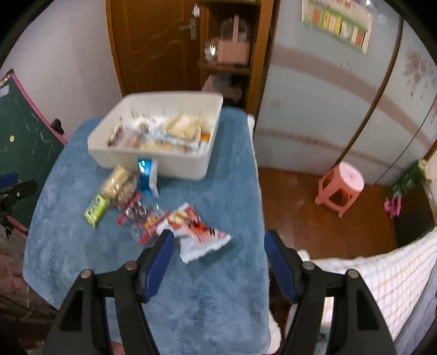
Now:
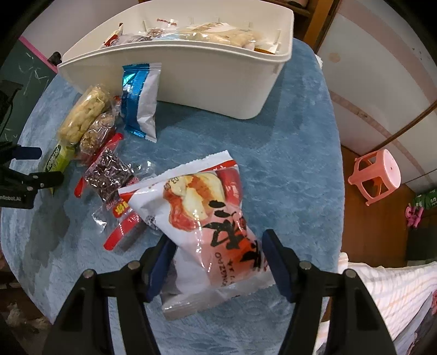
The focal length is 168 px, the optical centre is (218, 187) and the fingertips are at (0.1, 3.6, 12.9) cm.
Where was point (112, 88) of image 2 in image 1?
[130, 168]
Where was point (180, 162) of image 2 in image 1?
[171, 205]
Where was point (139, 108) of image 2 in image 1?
[149, 180]
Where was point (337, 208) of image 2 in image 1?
[255, 211]
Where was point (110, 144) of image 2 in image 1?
[135, 197]
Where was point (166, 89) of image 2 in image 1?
[160, 170]
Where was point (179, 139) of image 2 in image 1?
[169, 193]
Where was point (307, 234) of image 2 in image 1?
[237, 226]
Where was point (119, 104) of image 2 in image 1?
[137, 178]
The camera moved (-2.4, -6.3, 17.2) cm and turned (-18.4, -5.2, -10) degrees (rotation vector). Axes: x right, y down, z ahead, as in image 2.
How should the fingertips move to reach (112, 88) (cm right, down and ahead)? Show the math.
Match in image 1: (130, 168)
Lens distortion: too large to triangulate
Depth by eye: about 14.8 cm
Right of the camera: about -13.2 cm
Down from the camera: about -12.3 cm
From the fingertips = (right, down, depth) - fingertips = (-13.2, -12.3, 14.8) - (0.1, 3.6, 12.9) = (-13.3, -15.9, 1.9) cm
Is that point where the fingertips would close? no
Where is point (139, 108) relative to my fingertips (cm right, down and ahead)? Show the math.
Match in image 1: (149, 180)
Lens distortion: too large to triangulate
Depth by eye: about 12.4 cm
Right of the camera: about -7.0 cm
Down from the camera: about -7.1 cm
From the fingertips = (right, down, depth) - fingertips = (-7.0, -7.1, 12.4) - (0.1, 3.6, 12.9) = (-7.1, -10.7, -0.5) cm
Is that point where the fingertips would close? no
